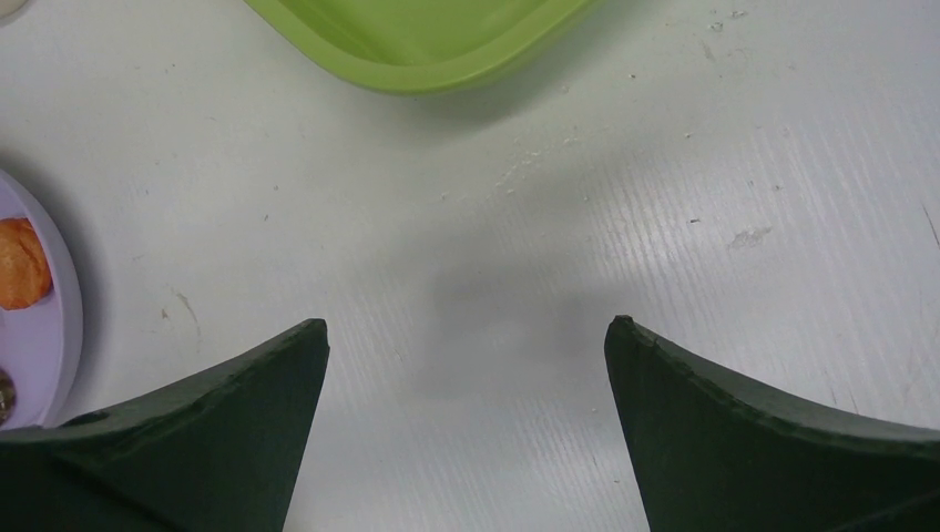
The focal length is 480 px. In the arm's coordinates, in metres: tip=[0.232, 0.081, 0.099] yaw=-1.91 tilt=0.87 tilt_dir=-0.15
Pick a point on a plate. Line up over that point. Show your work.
Plate: at (40, 329)
Going straight down, the gripper lands at: (506, 301)
Error right in the picture ≈ -0.280 m
Error up in the picture ≈ -0.020 m
Picture right, in the arm's axes = (cos(yaw), sin(yaw)) = (cos(-1.91), sin(-1.91)) = (-0.333, -0.943)
Picture up, in the arm's axes = (-sin(yaw), cos(yaw)) = (0.943, -0.333)
Move = error right · picture right + error up · picture up = -0.280 · (-0.333, -0.943) + (-0.020) · (0.943, -0.333) = (0.074, 0.271) m
Goal = tip + move = (0.232, 0.081) + (0.074, 0.271) = (0.306, 0.352) m
Distance to move = √(0.074² + 0.271²) = 0.281 m
Lined up before the move (within 0.02 m)? 0.281 ≥ 0.02, so no
